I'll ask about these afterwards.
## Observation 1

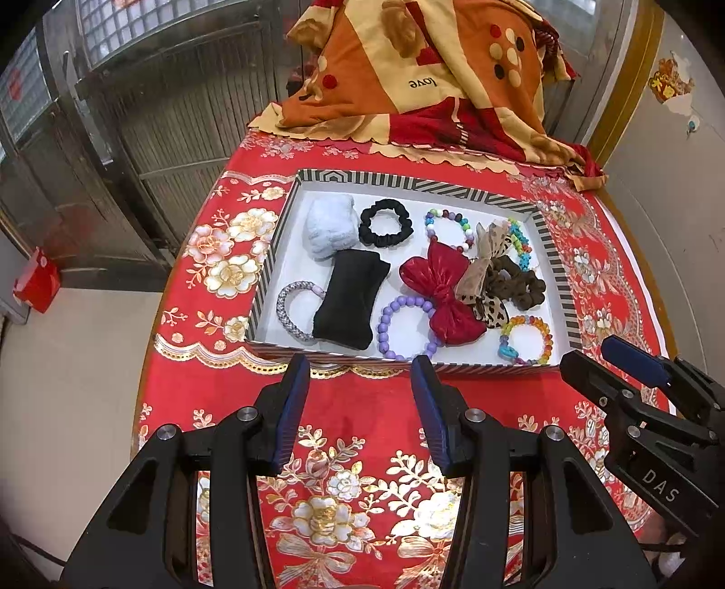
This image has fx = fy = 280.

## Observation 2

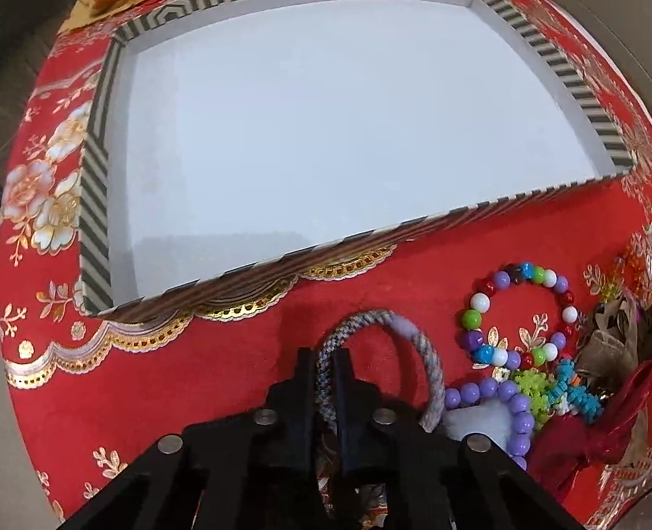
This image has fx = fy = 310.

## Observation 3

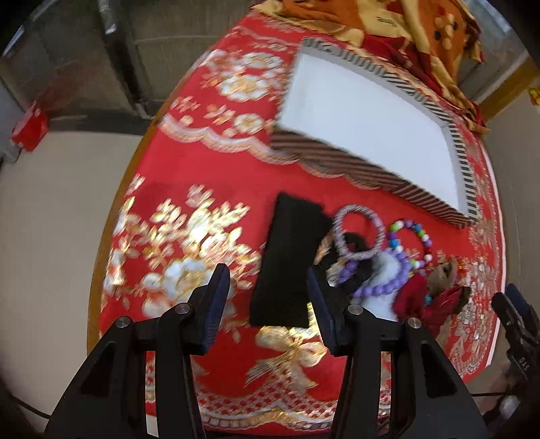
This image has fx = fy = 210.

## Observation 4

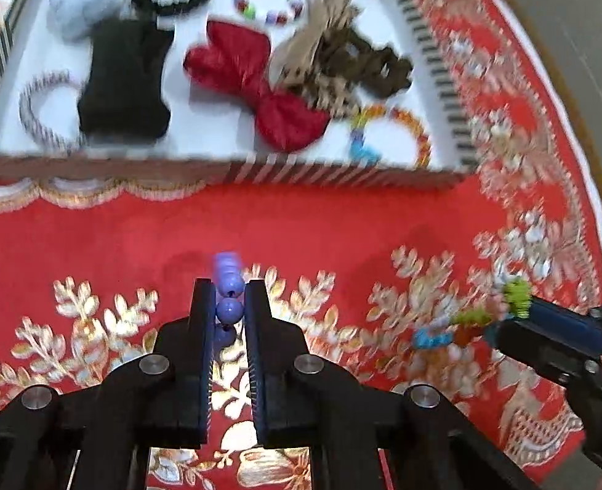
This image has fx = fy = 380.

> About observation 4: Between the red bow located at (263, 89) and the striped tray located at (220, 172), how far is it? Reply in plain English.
roughly 65 mm
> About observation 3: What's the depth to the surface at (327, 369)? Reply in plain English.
Somewhere near 158 mm.
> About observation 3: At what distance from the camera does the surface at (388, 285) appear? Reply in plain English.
Its depth is about 144 mm.
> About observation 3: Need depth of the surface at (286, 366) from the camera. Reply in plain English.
Somewhere near 155 mm.
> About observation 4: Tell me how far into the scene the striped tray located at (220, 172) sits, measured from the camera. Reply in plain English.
Approximately 199 mm.
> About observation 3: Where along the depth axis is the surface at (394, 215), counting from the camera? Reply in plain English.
Around 209 mm.
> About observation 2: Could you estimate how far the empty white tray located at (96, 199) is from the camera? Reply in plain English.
I'd estimate 117 mm.
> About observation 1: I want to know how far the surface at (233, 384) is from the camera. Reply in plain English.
I'd say 231 mm.
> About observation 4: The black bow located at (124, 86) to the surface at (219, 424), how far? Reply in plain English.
roughly 189 mm
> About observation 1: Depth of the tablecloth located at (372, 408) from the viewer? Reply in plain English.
Somewhere near 228 mm.
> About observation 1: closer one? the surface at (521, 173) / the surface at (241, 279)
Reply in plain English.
It's the surface at (241, 279).
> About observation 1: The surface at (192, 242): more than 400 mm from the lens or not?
no
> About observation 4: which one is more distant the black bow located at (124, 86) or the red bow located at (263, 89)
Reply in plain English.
My answer is the red bow.
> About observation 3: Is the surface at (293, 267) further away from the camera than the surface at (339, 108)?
no
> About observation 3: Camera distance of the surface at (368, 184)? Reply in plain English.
The camera is 212 mm from the surface at (368, 184).
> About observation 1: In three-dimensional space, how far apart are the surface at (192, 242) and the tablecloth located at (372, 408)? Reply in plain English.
Approximately 273 mm.
